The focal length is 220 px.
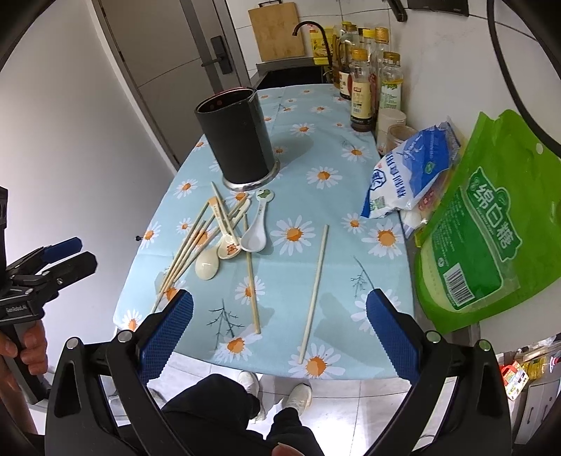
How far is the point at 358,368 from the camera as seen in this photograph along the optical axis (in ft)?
0.641

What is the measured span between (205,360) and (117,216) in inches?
59.25

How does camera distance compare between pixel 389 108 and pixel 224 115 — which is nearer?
pixel 224 115

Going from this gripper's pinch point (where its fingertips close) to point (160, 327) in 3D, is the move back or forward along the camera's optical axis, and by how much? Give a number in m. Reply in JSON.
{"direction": "back", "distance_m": 0.055}

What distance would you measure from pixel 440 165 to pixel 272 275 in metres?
0.250

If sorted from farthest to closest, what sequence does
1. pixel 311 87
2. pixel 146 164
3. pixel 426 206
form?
1. pixel 146 164
2. pixel 311 87
3. pixel 426 206

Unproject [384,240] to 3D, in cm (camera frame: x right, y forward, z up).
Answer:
(15.1, 27.9, -1.1)

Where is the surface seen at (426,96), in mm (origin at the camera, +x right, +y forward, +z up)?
(248, 241, 227)

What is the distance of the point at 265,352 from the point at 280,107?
646 millimetres

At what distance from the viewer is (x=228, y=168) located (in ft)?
1.196

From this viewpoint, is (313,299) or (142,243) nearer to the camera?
(313,299)

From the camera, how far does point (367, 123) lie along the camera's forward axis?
0.417 meters

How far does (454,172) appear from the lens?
0.165 m

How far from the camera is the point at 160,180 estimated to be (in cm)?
168.6

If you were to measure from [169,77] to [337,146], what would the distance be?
1.417 meters

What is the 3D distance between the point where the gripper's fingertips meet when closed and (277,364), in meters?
0.146

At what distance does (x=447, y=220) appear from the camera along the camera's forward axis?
0.176 metres

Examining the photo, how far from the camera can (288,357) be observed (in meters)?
0.219

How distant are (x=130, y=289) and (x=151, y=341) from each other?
0.335m

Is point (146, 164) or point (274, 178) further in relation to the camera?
point (146, 164)

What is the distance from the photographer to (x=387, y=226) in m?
0.292

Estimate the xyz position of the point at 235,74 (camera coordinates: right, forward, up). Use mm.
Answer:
(-270, 1074, 998)

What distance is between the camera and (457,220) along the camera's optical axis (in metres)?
0.157

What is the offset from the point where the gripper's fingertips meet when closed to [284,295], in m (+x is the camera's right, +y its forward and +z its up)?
(0.006, 0.138, -0.043)

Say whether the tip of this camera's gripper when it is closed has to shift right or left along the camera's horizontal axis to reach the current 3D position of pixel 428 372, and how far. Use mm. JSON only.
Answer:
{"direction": "right", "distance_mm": 48}

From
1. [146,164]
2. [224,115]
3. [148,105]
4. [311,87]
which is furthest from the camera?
[146,164]

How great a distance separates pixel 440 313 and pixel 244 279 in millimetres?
258
